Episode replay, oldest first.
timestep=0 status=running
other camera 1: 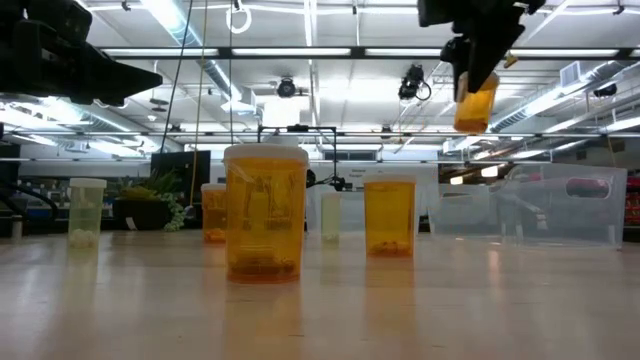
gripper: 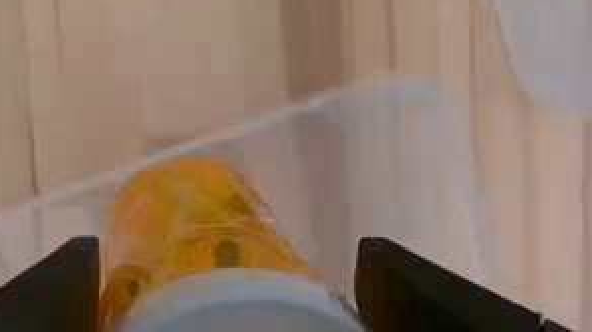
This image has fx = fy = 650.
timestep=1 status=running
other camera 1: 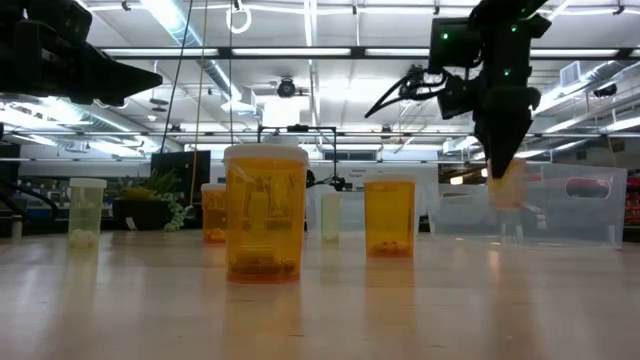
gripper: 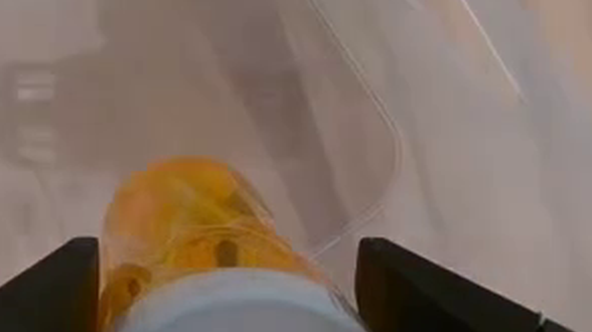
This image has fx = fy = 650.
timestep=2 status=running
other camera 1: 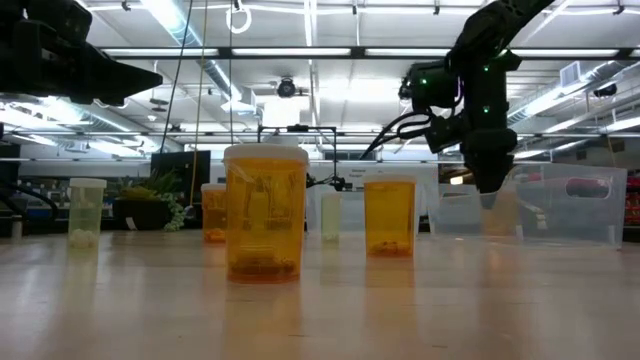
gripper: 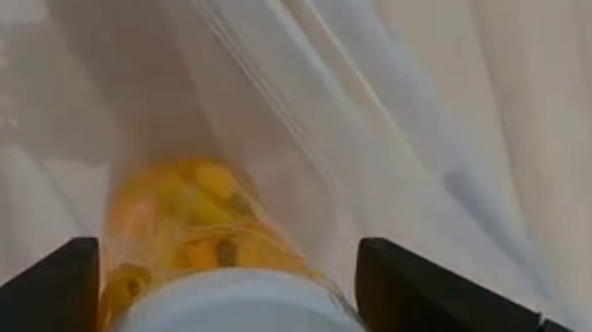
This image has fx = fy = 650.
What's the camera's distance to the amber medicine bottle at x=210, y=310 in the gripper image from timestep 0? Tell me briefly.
Maybe 7.9 centimeters.
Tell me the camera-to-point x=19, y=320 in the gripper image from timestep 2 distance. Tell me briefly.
Depth: 7.0 centimeters.
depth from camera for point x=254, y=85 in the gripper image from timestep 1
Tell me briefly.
Around 19.0 centimeters.
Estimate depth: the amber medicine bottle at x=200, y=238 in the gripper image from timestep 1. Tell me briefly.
It's roughly 9.9 centimeters from the lens.
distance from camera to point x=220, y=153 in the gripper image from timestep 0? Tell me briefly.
About 28.9 centimeters from the camera.
